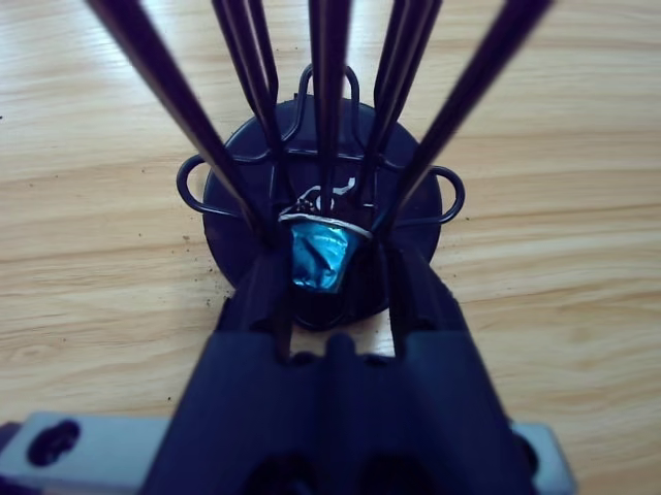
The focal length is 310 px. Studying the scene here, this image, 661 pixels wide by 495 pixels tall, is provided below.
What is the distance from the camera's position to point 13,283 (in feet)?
0.445

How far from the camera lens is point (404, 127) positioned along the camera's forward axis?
0.159 metres

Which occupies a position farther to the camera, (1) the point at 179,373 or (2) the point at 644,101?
(2) the point at 644,101

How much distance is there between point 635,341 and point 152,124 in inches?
10.36

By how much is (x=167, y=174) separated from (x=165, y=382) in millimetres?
96

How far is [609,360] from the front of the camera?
0.147 m

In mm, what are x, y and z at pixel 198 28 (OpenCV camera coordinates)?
(-74, -123, 159)

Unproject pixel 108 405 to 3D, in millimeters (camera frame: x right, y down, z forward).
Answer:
(-100, 62, 131)

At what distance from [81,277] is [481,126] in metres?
0.209

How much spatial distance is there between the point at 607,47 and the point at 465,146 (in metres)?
0.116

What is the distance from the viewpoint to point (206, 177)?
5.83 inches

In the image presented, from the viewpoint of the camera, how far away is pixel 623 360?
147 mm

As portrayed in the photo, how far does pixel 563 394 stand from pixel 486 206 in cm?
9.7

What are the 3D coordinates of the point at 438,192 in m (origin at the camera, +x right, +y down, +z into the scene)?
(0.047, -0.033, 0.144)

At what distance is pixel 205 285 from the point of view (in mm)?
141

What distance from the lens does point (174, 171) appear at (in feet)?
0.485

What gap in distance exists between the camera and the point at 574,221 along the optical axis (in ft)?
0.513

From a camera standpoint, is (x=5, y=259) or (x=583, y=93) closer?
(x=5, y=259)

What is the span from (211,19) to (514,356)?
9.08 inches

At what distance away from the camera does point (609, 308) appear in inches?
5.94

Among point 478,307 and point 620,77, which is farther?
point 620,77
